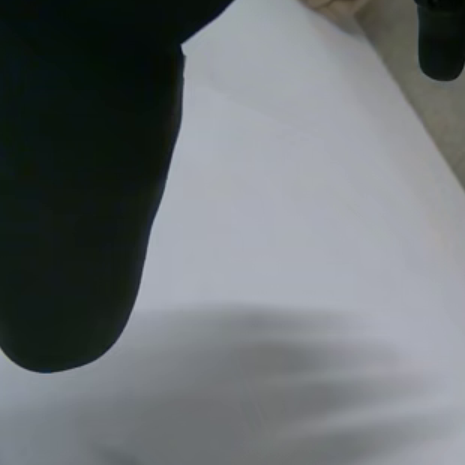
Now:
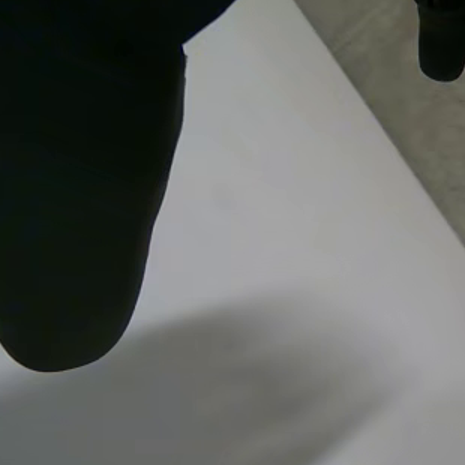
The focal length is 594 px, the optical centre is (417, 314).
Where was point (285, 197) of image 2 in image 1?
[445, 359]
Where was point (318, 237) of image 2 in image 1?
out of view
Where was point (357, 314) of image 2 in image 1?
out of view
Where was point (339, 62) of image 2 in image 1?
out of view
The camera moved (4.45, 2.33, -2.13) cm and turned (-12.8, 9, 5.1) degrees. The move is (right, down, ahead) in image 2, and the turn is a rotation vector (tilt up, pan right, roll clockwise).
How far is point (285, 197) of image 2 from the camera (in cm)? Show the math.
In image 1: (445, 359)
Lens distortion: small
Corrected for the turn = (445, 359) rotated by (12.8, -9, -5.1) degrees = (349, 227)
Disparity in x = 349 − 285 = 64 px
Pixels from centre = 349 − 417 = -68 px
Depth = (focal length × move right − pixels from centre × move ahead) ÷ disparity = (594 × 4.45 − (-68) × (-2.13)) ÷ 64 = (2643.3 − 144.84) ÷ 64 = 2498.46 ÷ 64 = 39.0 cm
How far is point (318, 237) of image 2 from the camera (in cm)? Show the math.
In image 1: out of view, so can't triangulate
Depth ≈ 39.5 cm
